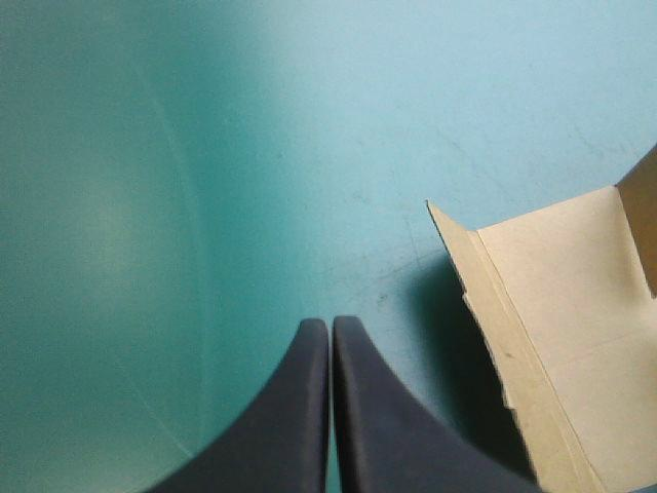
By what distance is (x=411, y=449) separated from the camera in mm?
67

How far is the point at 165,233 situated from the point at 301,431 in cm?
32.7

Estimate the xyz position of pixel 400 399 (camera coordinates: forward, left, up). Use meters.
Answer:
(0.081, -0.012, -0.028)

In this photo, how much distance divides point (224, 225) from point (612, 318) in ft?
0.902

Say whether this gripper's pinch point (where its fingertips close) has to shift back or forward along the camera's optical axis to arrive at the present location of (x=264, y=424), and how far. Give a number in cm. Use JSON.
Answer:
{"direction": "back", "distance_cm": 4.6}

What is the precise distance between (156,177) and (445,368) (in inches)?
10.10

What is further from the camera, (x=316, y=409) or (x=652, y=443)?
(x=652, y=443)

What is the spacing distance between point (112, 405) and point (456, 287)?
240 millimetres

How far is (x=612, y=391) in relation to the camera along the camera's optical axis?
0.318 meters

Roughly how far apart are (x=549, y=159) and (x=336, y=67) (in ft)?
0.636

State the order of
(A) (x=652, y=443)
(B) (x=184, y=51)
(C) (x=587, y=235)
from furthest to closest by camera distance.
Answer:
(B) (x=184, y=51), (C) (x=587, y=235), (A) (x=652, y=443)

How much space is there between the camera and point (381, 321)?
34.6cm

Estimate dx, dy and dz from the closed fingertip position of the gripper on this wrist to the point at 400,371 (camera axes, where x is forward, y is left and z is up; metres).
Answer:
(0.212, -0.048, -0.066)

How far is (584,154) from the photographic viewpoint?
1.328ft

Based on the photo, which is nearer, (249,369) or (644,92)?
(249,369)

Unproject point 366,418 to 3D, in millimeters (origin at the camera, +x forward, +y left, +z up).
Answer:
(76, -6, -29)

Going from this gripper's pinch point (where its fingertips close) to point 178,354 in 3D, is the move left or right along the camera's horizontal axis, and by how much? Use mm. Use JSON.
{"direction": "left", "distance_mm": 98}

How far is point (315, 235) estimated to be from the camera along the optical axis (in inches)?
14.79

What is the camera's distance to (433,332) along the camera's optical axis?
34.3 cm

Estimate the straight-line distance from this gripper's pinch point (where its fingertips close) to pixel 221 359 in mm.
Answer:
235

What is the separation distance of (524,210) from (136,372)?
29.7cm

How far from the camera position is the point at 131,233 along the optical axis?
1.241ft

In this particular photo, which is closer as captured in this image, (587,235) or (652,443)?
(652,443)

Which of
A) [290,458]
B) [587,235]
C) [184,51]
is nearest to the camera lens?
[290,458]

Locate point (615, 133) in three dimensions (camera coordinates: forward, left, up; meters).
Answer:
(0.413, -0.234, 0.071)

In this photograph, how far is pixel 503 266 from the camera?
0.358 m

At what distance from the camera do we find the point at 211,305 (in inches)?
13.90
